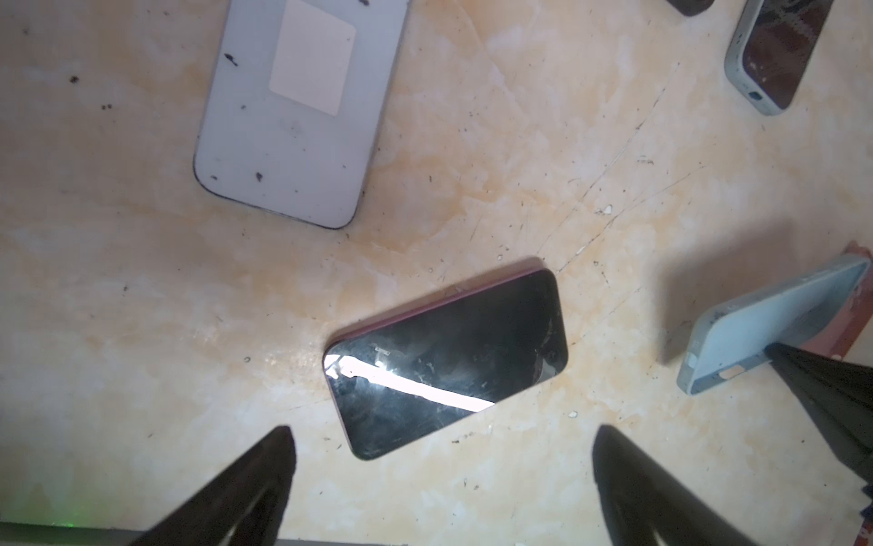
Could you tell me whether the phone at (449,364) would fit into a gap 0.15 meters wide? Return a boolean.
true
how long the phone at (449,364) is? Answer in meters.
0.146 meters
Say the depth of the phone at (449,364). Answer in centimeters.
18.3 centimeters
